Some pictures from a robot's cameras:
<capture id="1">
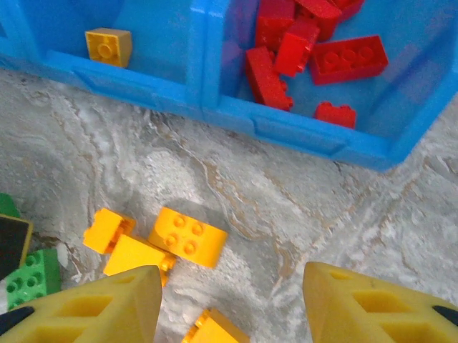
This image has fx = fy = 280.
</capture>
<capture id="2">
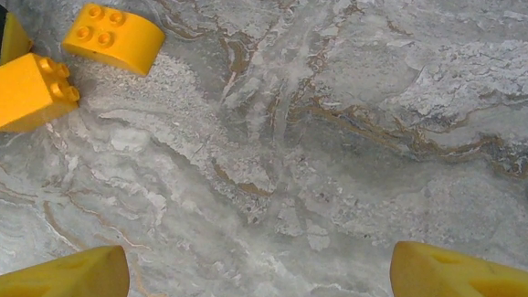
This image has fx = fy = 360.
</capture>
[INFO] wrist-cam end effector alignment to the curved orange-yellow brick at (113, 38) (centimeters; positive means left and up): 9, 3
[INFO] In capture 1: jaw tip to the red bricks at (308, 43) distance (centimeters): 19
